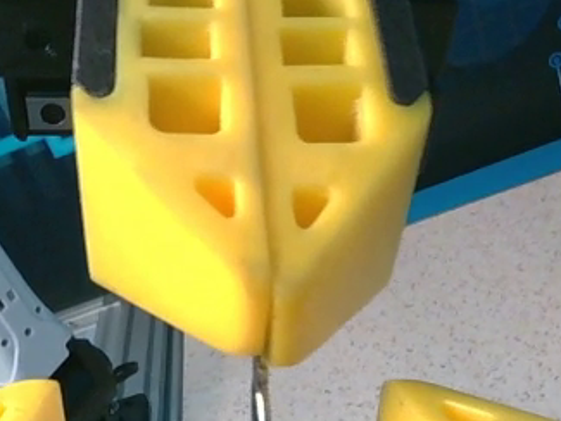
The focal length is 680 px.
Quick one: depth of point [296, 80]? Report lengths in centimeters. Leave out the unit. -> 9.4
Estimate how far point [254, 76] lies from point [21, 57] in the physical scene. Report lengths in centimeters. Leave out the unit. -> 7.1
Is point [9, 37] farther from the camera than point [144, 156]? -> Yes
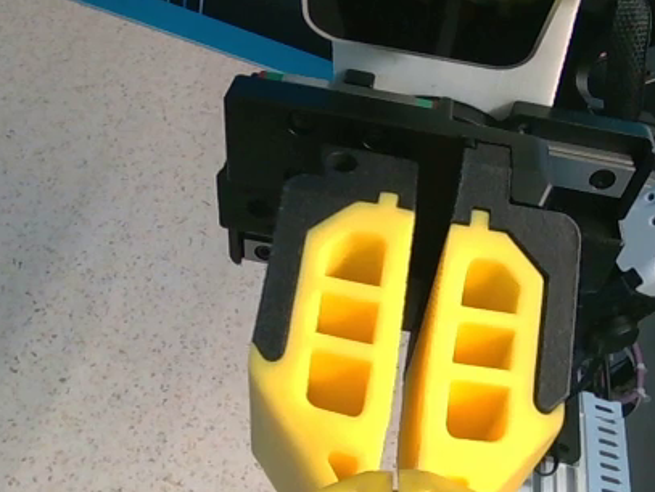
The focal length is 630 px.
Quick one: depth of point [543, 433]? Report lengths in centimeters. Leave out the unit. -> 10.3
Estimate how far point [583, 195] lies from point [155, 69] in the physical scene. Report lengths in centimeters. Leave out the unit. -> 57.5
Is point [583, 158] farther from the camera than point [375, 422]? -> Yes
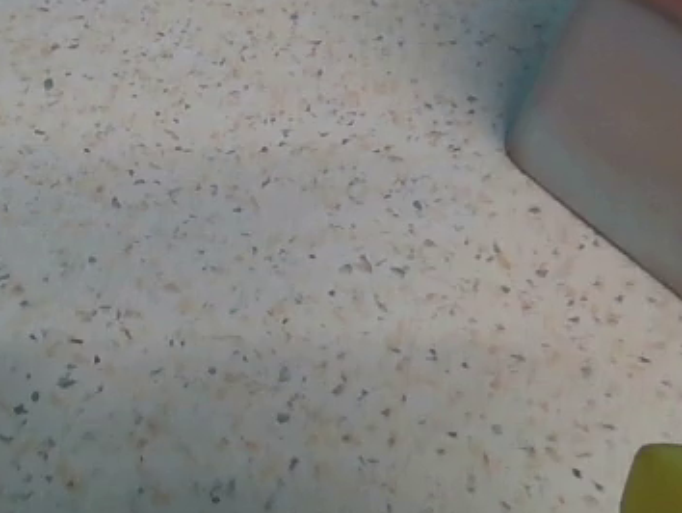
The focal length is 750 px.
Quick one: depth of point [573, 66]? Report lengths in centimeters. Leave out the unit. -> 21.2
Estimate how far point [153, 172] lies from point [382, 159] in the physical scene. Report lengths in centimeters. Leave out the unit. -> 7.2
